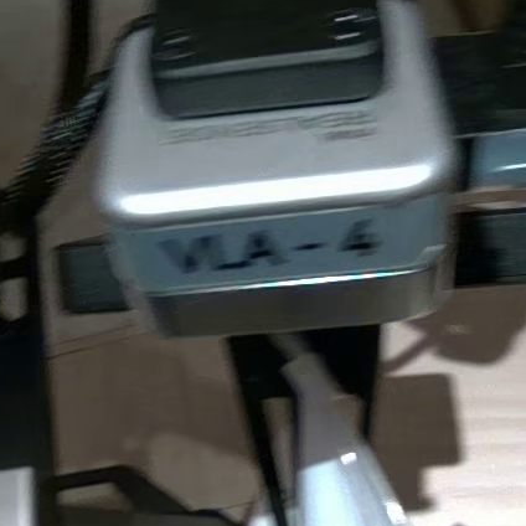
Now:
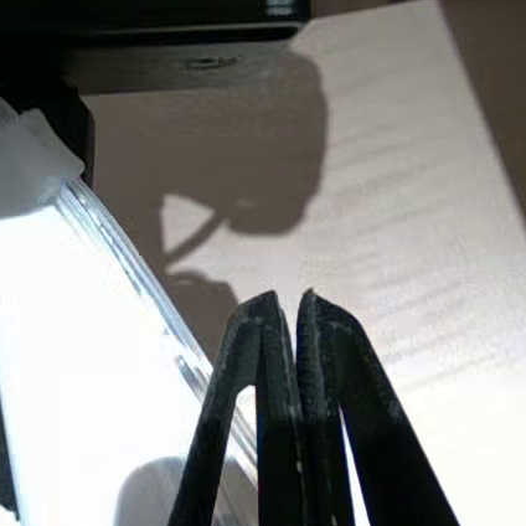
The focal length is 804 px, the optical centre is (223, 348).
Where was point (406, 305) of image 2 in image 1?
out of view
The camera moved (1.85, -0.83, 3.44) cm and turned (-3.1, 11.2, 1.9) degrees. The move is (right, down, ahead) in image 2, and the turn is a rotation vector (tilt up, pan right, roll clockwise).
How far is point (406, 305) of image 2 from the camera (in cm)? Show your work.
In image 1: out of view, so can't triangulate
Depth by eye ≈ 33.1 cm
